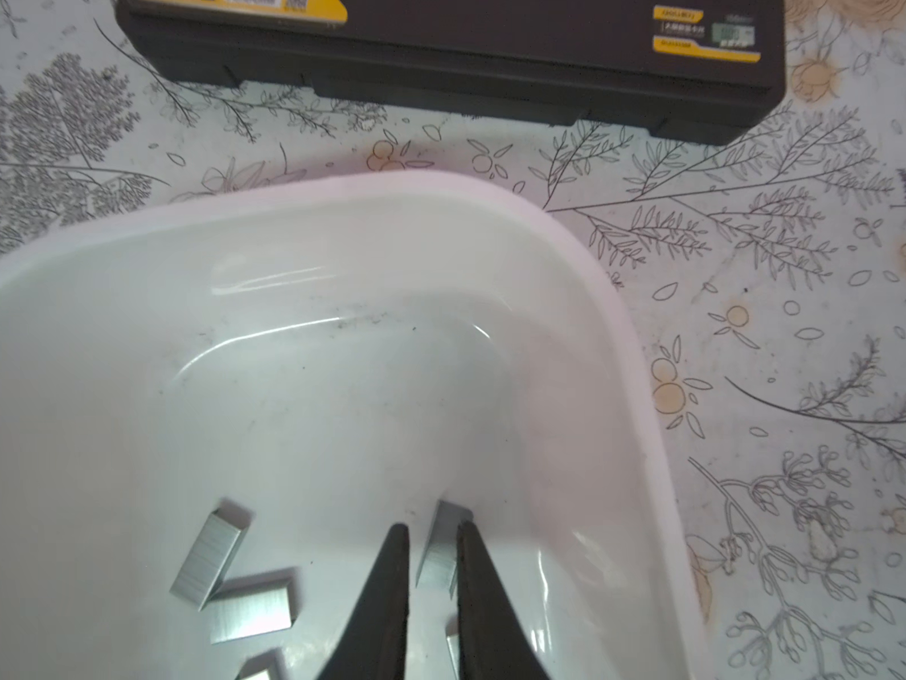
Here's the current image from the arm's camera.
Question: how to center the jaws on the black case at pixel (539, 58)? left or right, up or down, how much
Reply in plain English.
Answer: 0.041 meters to the right and 0.106 meters up, then it's aligned.

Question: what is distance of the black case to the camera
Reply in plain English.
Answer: Approximately 0.137 meters.

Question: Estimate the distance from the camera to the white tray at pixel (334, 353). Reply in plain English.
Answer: 0.144 meters.

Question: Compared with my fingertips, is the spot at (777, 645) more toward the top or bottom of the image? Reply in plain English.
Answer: The spot at (777, 645) is nearer the bottom of the image than the fingertips.

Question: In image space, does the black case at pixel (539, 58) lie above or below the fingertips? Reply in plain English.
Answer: In the shot, the black case at pixel (539, 58) is above the fingertips.

